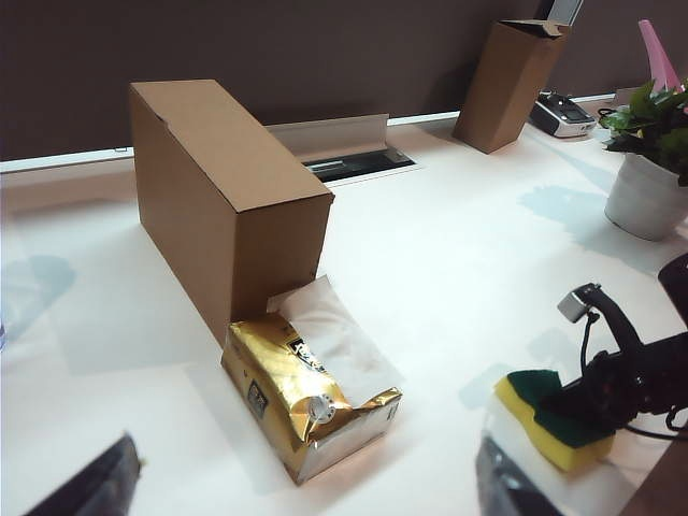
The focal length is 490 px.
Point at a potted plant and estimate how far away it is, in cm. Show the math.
Position in the image: (651, 161)
Edges: (643, 85), (643, 238)
Size in pixels = 238 − 85 = 153 px
Actual size ≈ 26.2 cm
Depth = focal length × actual size ÷ size in pixels = 490 × 26.2 ÷ 153 = 83.9 cm
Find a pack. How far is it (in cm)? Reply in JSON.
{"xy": [313, 399], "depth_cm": 38.2}
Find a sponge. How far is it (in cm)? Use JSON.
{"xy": [544, 426], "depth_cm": 47.3}
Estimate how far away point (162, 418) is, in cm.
40.8
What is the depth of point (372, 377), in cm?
42.4
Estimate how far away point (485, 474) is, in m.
0.093
